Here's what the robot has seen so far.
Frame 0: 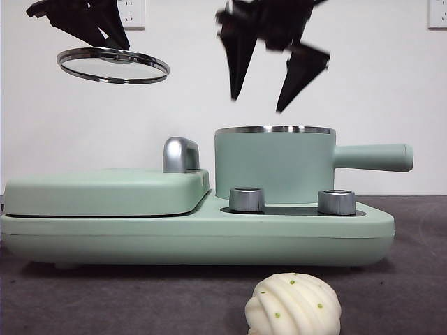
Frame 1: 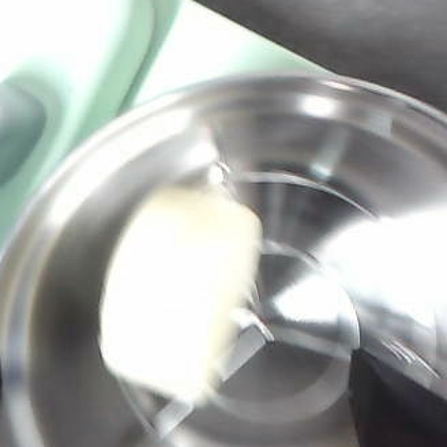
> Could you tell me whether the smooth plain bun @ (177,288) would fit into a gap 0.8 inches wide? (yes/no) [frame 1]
no
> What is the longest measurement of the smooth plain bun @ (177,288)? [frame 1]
2.6 inches
